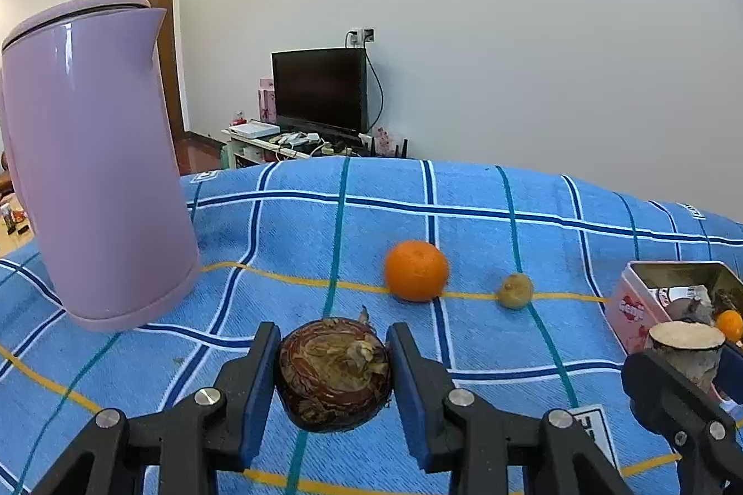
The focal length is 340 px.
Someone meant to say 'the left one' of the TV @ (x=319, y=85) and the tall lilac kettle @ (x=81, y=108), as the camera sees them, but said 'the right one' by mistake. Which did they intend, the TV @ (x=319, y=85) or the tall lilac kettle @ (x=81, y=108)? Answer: the tall lilac kettle
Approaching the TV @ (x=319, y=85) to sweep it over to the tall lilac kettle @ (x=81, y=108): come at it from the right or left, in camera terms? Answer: right
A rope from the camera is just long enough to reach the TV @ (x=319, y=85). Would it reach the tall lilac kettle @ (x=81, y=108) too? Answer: yes
